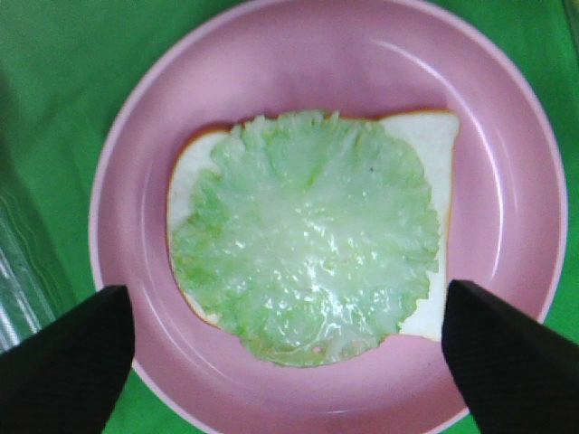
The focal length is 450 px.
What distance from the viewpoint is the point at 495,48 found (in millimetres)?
185

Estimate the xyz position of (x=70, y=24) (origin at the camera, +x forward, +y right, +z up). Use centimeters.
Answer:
(20.1, -9.7, 7.7)

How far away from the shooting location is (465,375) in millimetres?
109

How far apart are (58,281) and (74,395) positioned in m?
0.146

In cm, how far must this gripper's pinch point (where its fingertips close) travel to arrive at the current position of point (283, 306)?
8.6

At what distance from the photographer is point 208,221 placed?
0.644 feet

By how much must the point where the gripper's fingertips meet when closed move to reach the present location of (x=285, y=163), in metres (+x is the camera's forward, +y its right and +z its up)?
(0.071, -0.001, 0.046)

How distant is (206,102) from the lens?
0.201m

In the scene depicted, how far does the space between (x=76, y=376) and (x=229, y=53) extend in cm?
14.1

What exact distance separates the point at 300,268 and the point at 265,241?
20 mm

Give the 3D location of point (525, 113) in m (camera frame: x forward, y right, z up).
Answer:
(0.197, 0.104, 0.037)

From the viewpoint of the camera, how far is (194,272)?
0.200 metres

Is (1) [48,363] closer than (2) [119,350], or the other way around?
(1) [48,363]

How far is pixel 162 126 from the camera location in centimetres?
19.6

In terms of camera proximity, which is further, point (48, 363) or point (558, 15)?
point (558, 15)

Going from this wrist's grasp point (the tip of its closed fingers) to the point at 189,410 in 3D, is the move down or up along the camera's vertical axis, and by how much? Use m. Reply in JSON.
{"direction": "down", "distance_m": 0.065}

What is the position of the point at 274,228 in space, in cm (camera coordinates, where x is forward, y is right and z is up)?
(19.8, -0.6, -1.4)

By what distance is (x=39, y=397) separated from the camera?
0.253ft

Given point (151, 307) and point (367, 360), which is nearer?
point (151, 307)

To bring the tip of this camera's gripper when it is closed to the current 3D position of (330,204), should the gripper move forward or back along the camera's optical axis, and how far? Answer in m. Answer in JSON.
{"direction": "forward", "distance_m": 0.074}

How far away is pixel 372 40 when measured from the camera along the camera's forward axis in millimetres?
199

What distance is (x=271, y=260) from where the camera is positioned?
0.200 meters

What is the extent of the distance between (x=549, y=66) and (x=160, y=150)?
0.193 meters

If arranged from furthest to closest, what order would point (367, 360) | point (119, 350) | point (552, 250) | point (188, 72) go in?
point (367, 360) > point (552, 250) > point (188, 72) > point (119, 350)

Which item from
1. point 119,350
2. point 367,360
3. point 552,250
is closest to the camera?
point 119,350

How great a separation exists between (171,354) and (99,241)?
6.4cm

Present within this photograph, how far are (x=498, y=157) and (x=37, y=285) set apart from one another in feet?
0.752
